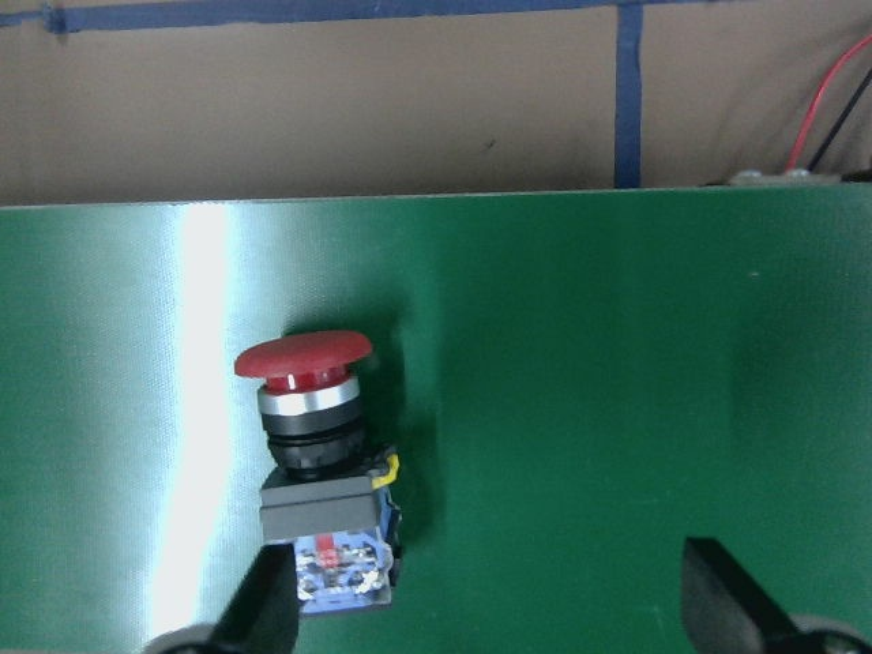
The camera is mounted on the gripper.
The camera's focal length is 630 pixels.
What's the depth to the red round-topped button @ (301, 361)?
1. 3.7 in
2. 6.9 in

2. 6.9 in

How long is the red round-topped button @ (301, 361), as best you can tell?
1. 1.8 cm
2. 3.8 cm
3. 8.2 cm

2. 3.8 cm

